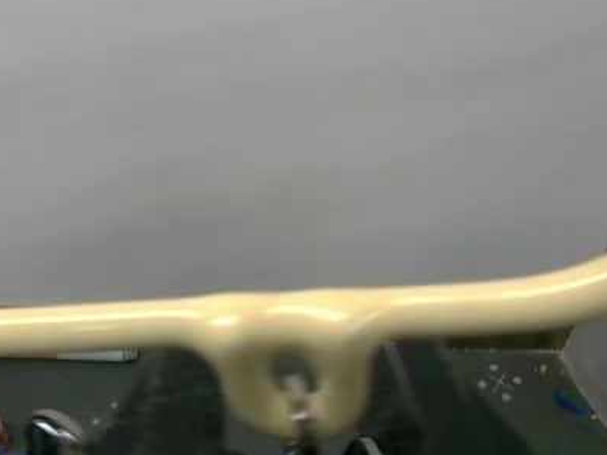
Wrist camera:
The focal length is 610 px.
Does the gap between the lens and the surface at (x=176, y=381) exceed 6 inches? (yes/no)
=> no
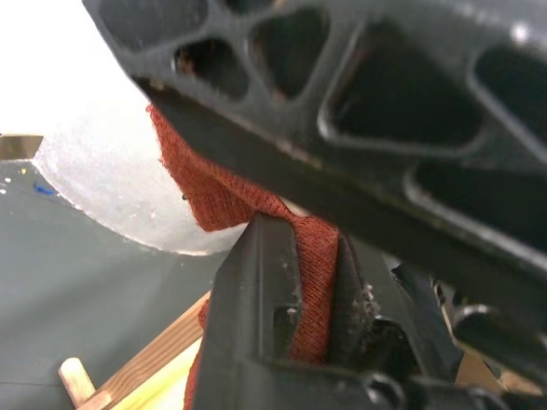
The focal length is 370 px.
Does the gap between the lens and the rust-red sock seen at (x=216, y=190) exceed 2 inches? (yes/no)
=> yes
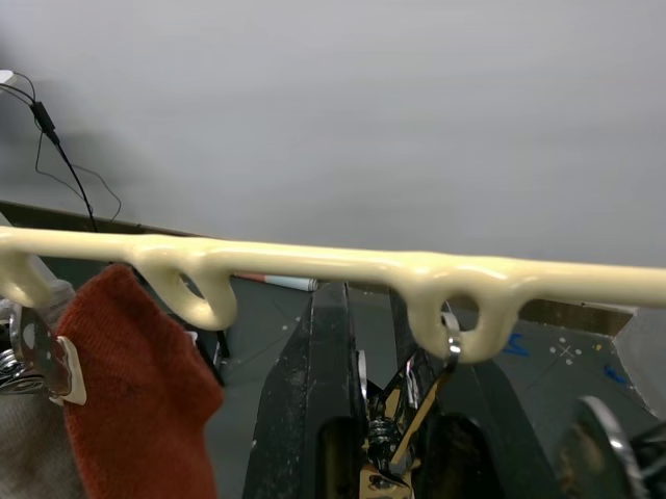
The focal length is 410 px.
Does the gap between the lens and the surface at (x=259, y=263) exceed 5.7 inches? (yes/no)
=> no
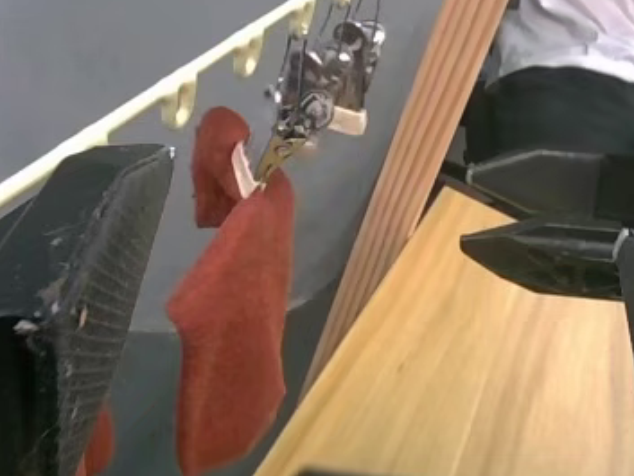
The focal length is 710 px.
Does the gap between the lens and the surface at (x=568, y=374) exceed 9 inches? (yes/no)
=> yes
